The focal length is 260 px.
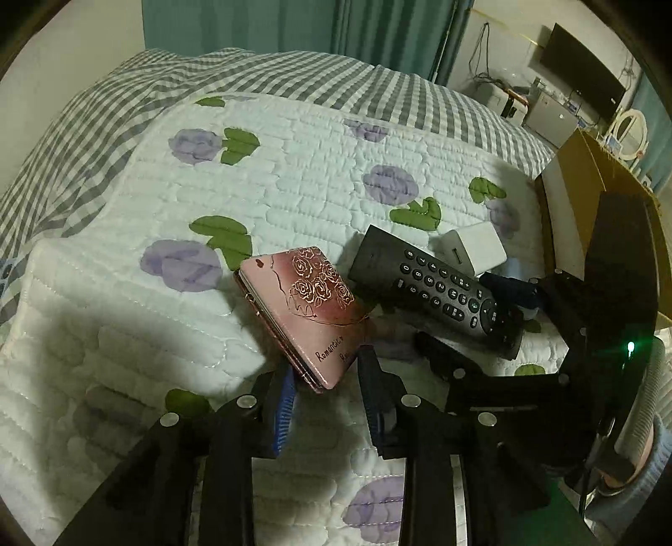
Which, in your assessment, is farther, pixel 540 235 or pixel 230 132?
pixel 540 235

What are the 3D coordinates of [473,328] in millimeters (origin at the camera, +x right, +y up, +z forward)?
(100, -28, 154)

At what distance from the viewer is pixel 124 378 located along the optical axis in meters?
0.084

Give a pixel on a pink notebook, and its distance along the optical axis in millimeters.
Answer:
[300, 313], 111 millimeters

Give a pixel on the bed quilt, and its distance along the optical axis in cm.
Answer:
(293,167), 18.1 cm

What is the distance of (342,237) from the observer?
171 mm

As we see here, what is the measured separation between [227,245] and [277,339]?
69 mm

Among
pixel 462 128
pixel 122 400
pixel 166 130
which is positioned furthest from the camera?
pixel 462 128

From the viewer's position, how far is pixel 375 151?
0.207m

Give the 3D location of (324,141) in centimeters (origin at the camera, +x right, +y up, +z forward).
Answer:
(-0.1, 12.7, 19.9)

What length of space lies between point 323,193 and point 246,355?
0.409 feet

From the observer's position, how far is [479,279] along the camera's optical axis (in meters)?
0.169

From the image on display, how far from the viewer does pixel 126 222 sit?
0.122 metres

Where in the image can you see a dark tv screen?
(584, 80)

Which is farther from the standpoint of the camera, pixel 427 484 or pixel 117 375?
pixel 117 375

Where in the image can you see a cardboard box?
[588, 197]

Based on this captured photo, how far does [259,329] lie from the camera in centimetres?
12.6

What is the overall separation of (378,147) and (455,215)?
9.3 cm

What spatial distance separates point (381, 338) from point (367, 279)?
0.124 ft

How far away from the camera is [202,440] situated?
6.3cm

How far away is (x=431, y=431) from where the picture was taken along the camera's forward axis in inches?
2.44
